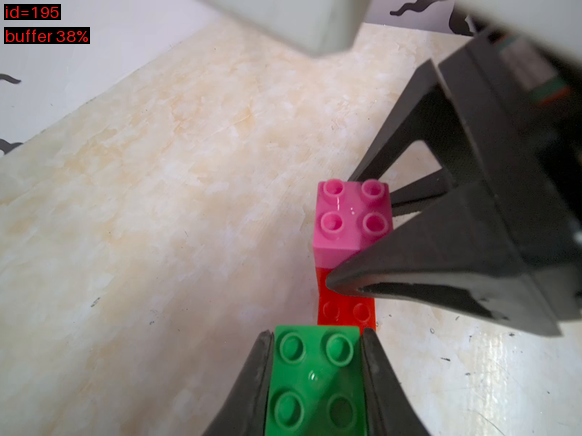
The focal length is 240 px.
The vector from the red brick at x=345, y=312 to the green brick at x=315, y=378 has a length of fifty-three millimetres.
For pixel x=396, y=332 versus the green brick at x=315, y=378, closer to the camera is the green brick at x=315, y=378.
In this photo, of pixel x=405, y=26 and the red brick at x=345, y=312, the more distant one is pixel x=405, y=26.
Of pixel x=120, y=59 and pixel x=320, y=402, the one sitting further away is pixel x=120, y=59.
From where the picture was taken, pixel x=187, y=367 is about one hundred eighty-eight millimetres away.
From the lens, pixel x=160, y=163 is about three hundred nine millimetres away.
